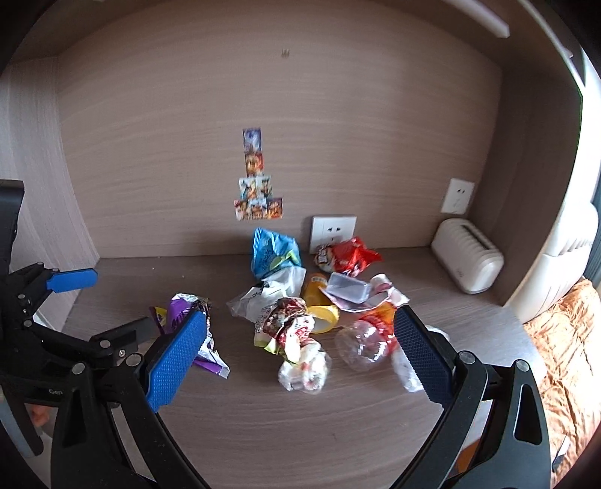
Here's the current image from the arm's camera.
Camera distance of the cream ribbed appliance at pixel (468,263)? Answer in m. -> around 0.372 m
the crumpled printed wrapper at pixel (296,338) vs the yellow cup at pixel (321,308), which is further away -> the yellow cup
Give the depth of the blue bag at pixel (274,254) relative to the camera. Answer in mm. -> around 361 mm
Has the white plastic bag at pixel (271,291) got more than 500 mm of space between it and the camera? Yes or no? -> no
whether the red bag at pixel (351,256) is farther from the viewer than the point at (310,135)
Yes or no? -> yes
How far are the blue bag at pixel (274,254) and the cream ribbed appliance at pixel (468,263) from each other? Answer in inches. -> around 14.9 in
